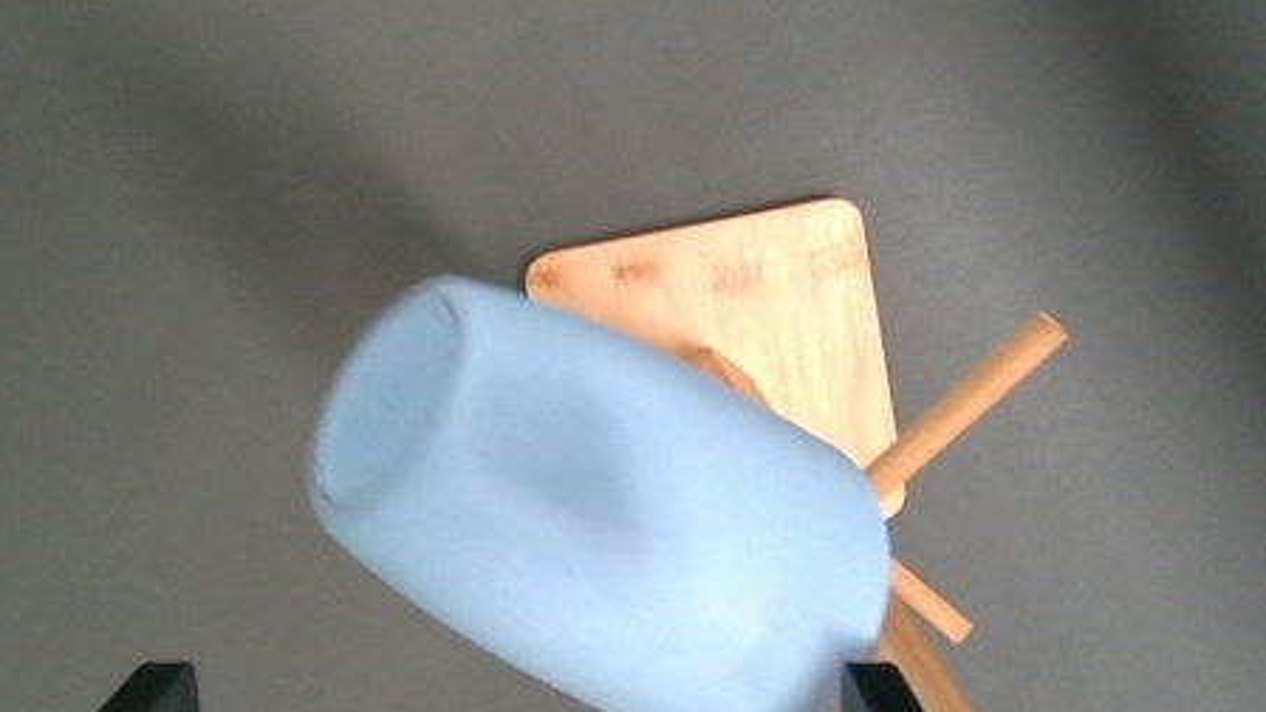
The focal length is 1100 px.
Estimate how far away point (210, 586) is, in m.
0.55
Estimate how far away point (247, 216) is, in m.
0.52
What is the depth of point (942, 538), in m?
0.55
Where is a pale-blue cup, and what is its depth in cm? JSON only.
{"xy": [608, 538], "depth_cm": 19.5}
